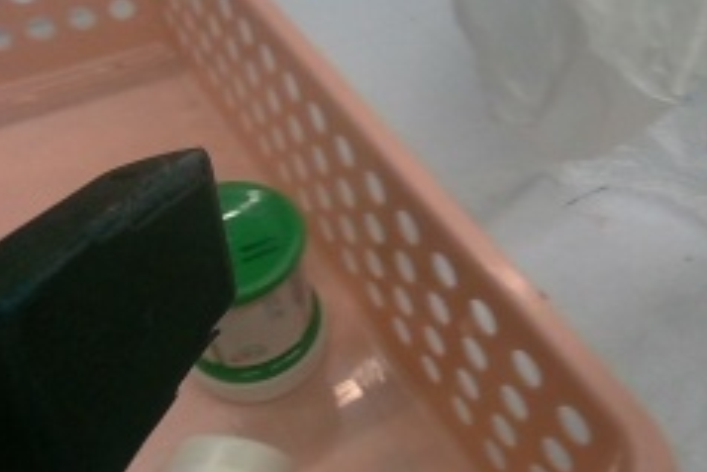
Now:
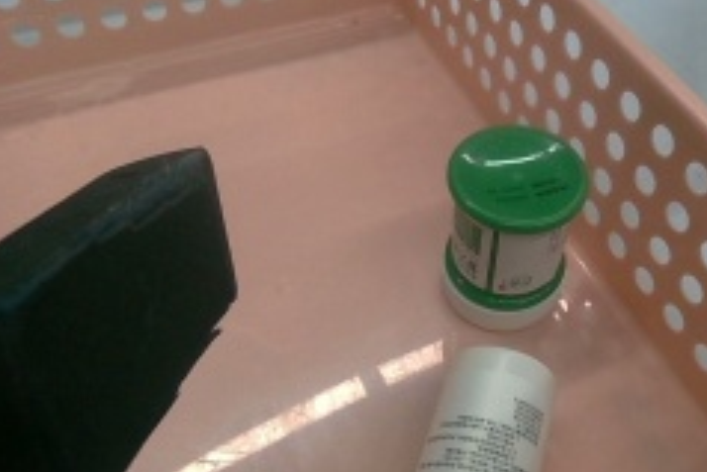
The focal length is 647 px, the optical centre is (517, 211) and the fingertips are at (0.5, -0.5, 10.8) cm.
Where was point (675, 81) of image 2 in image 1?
[381, 124]
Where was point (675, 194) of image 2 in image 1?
[397, 243]
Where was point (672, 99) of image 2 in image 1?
[370, 145]
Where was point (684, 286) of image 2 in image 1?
[429, 337]
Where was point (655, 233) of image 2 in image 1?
[394, 282]
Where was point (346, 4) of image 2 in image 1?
[106, 46]
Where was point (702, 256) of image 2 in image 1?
[432, 307]
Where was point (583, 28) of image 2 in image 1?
[294, 69]
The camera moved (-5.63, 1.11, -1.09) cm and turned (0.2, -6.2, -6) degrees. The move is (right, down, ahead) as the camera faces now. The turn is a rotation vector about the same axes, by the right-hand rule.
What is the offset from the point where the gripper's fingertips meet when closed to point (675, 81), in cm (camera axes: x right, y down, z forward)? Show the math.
Same point in image 1: (381, 124)
Lens distortion: small
Corrected for the turn = (381, 124) rotated by (-0.2, 6.2, 6) degrees = (462, 118)
Shift in x = 462 - 675 = -213 px
Pixels from centre = 462 - 517 = -55 px
Depth = (focal length * move right - pixels from centre * move ahead) / shift = (647 * (-5.63) - (-55) * (-1.09)) / (-213) = (-3642.61 - 59.95) / (-213) = -3702.56 / (-213) = 17.4 cm
Right of the camera = (x - centre x) * depth / focal length = (675 - 517) * 17.4 / 647 = 4.2 cm
Down from the camera = (y - centre y) * depth / focal length = (81 - 211) * 17.4 / 647 = -3.5 cm
From the fingertips = (right, down, depth) - fingertips = (4.2, -3.5, 17.4) - (0.5, -0.5, 10.8) = (3.7, -3.0, 6.6) cm
If I closed now, would that point be between the fingertips? no
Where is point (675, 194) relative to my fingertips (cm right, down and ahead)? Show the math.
Same point in image 1: (397, 243)
Lens distortion: small
Corrected for the turn = (397, 243) rotated by (-0.2, 6.2, 6) degrees = (465, 236)
Shift in x = 465 - 675 = -210 px
Pixels from centre = 465 - 517 = -52 px
Depth = (focal length * move right - pixels from centre * move ahead) / shift = (647 * (-5.63) - (-52) * (-1.09)) / (-210) = (-3642.61 - 56.68) / (-210) = -3699.29 / (-210) = 17.6 cm
Right of the camera = (x - centre x) * depth / focal length = (675 - 517) * 17.6 / 647 = 4.3 cm
Down from the camera = (y - centre y) * depth / focal length = (194 - 211) * 17.6 / 647 = -0.5 cm
From the fingertips = (right, down, depth) - fingertips = (4.3, -0.5, 17.6) - (0.5, -0.5, 10.8) = (3.8, 0.0, 6.8) cm
If I closed now, would that point be between the fingertips? no
